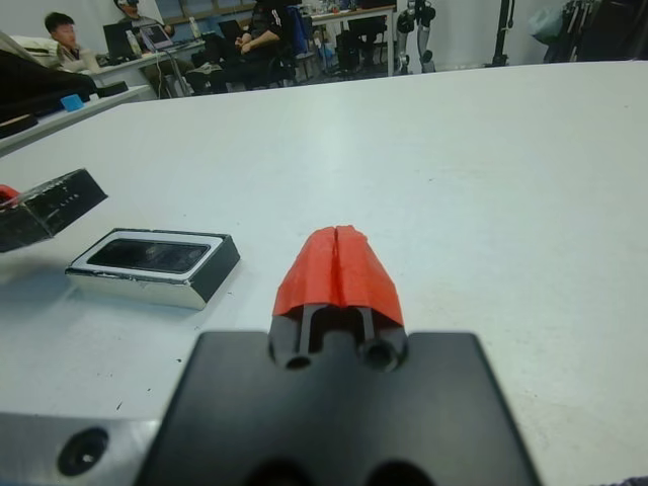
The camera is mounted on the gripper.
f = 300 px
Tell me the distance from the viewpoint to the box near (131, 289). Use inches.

7.4 in

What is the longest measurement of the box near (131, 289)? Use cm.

11.1 cm

